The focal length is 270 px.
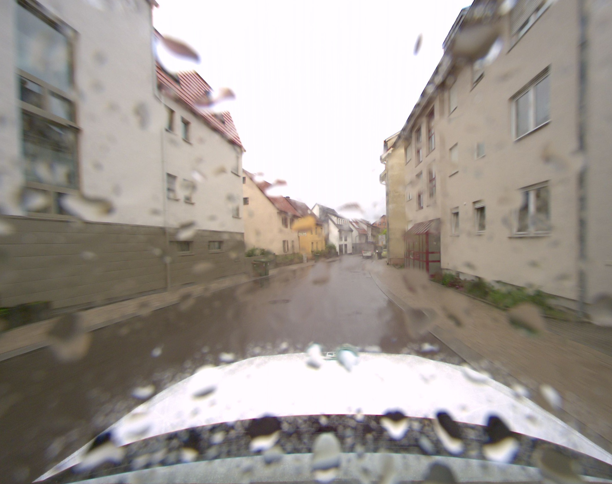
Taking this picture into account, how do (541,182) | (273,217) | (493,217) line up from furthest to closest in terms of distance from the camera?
(273,217) > (493,217) > (541,182)

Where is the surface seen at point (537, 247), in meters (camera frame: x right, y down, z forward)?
(6.04, 0.14, 6.56)

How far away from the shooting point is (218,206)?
16287mm

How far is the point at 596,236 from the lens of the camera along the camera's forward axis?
5077 millimetres

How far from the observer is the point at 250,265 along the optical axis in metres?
20.8

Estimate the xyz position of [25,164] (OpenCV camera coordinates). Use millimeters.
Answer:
(-6539, -1771, 7063)

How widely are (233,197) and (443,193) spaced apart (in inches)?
507

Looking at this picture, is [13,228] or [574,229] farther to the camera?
[13,228]

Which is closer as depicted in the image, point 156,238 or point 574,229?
point 574,229

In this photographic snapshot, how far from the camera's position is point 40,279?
743 cm

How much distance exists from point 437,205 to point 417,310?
8.31 metres

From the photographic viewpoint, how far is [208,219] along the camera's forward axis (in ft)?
50.1

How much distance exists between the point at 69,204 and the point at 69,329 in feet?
17.4

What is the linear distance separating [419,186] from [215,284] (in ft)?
42.8

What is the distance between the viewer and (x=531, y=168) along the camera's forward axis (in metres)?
6.73

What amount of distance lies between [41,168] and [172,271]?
5566 millimetres

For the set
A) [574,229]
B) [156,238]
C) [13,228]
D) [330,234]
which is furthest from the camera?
[330,234]

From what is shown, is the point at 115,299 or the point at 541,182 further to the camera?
the point at 115,299

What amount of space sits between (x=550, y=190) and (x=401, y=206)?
64.1ft

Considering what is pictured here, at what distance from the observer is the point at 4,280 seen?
22.2 ft

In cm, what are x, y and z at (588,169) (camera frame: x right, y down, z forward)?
(583, -148, 512)

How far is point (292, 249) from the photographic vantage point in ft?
109

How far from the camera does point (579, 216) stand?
5246 mm
